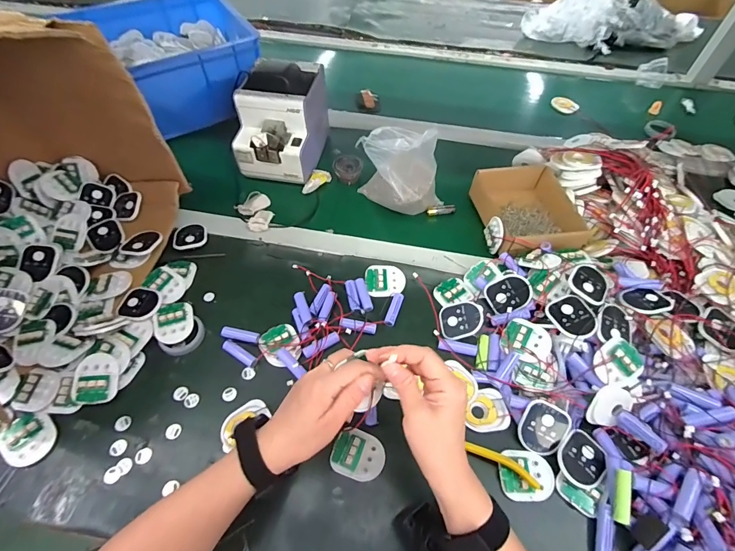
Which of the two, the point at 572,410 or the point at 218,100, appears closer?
the point at 572,410

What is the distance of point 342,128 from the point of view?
79.6cm

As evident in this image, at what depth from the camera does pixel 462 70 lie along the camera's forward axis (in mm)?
983

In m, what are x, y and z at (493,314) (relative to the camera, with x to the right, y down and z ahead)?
(0.173, 0.053, 0.524)

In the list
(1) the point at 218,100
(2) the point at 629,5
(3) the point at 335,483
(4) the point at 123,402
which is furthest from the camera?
(2) the point at 629,5

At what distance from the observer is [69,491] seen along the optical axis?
40.6cm

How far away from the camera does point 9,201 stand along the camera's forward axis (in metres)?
0.570

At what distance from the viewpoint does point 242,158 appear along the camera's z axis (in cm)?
65.3

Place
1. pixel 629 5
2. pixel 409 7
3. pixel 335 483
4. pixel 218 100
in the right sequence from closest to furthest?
pixel 335 483
pixel 218 100
pixel 629 5
pixel 409 7

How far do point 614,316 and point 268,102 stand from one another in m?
0.591

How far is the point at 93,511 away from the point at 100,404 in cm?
11.4

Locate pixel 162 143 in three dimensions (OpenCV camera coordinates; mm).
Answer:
(-298, -192, 552)

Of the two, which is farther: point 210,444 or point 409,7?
point 409,7

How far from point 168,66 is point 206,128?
13.3cm

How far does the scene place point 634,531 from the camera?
1.247ft

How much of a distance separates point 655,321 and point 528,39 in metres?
0.897

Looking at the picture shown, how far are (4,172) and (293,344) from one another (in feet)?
1.745

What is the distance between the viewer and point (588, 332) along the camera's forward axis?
464 millimetres

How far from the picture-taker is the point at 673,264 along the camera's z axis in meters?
0.551

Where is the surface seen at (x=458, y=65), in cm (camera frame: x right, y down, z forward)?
(23.3, -53.9, 98.2)

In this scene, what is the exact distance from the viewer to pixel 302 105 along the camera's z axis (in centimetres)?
61.0

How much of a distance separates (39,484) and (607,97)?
1291 mm

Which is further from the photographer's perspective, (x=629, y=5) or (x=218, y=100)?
(x=629, y=5)
